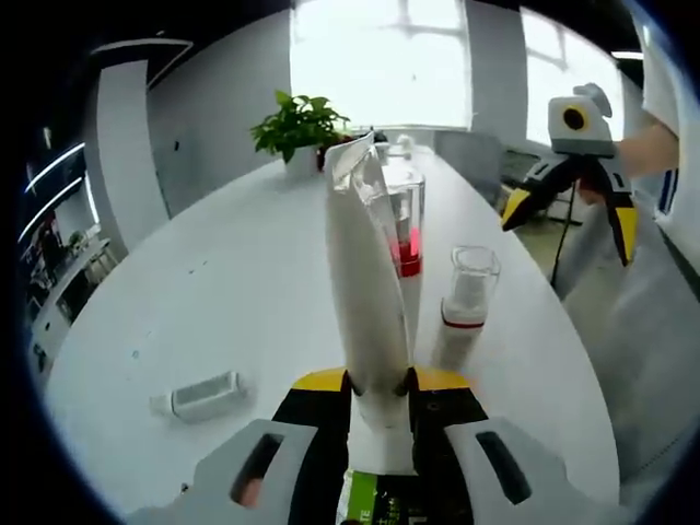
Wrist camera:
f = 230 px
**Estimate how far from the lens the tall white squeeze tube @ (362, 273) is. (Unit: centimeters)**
7.3 centimeters.

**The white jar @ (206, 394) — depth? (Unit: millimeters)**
144 millimeters.

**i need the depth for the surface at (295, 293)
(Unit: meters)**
0.288 meters.

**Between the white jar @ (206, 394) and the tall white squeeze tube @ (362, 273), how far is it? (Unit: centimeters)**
19.5 centimeters.

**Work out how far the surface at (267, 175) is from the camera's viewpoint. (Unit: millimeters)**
1025 millimeters.

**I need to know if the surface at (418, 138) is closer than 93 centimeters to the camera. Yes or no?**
No.

